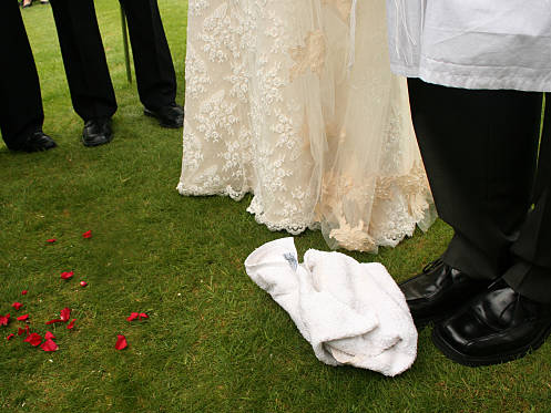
In this picture, how far from the camera is the white folded towel at pixel x=339, y=306? Answer: Estimated at 45.0 in.
Okay, the point at x=192, y=237 versus the point at x=363, y=358: which one's closer to the camera? Answer: The point at x=363, y=358, I think.
Let me know the depth of the black leather dress shoe at pixel x=439, y=292. Answer: Approximately 46.1 in.
Between the point at x=309, y=379 and the point at x=312, y=27, which is at greater depth? Answer: The point at x=312, y=27, it's more distant.
What is the true 3D distance from the white folded towel at pixel x=339, y=306 to the black leather dress shoe at pixel x=439, y=292? Answer: Just about 8.3 in.
